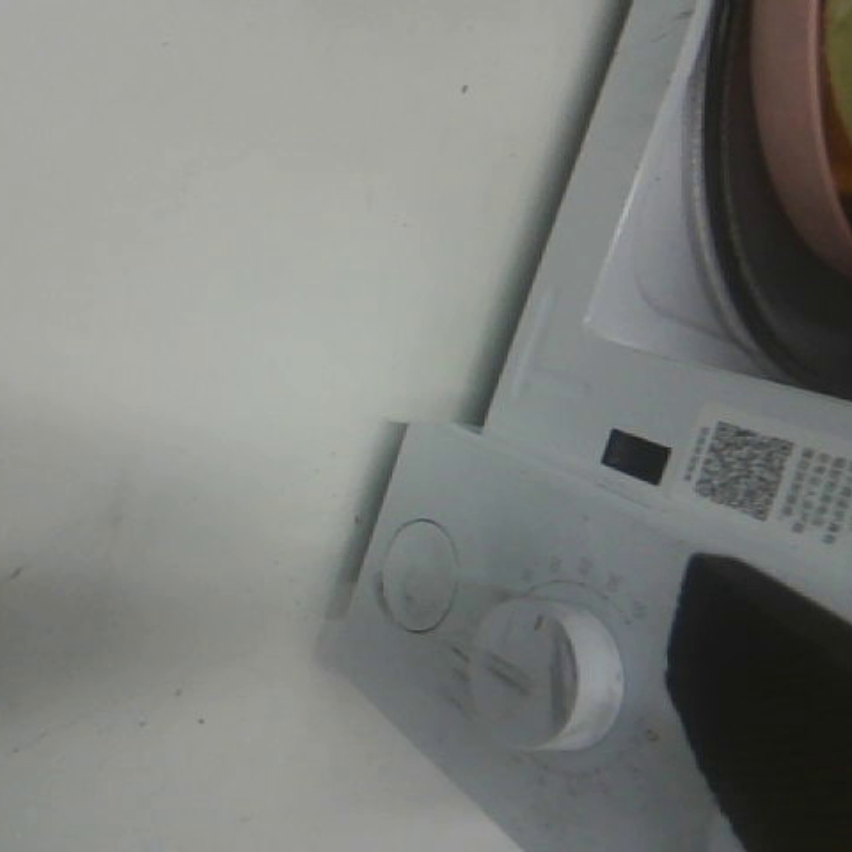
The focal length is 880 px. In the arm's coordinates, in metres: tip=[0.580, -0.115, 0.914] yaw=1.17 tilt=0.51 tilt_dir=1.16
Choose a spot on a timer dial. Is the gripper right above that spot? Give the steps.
Timer dial: pixel (549, 664)
Going straight down, the gripper lands at: (33, 318)
Gap right in the picture: about 0.090 m
Gap up in the picture: about -0.069 m
Picture right, in the arm's axes = (cos(yaw), sin(yaw)) = (cos(1.17), sin(1.17)) = (0.390, 0.921)
Picture up, in the arm's axes = (-sin(yaw), cos(yaw)) = (-0.921, 0.390)
Move = gap right * picture right + gap up * picture up = 0.090 * (0.390, 0.921) + (-0.069) * (-0.921, 0.390) = (0.099, 0.056) m
Target = tip + move = (0.580, -0.115) + (0.099, 0.056) = (0.679, -0.059) m
Length of the move = sqrt(0.099^2 + 0.056^2) = 0.114 m
Lined up (within 0.02 m)? 0.114 >= 0.02, so no
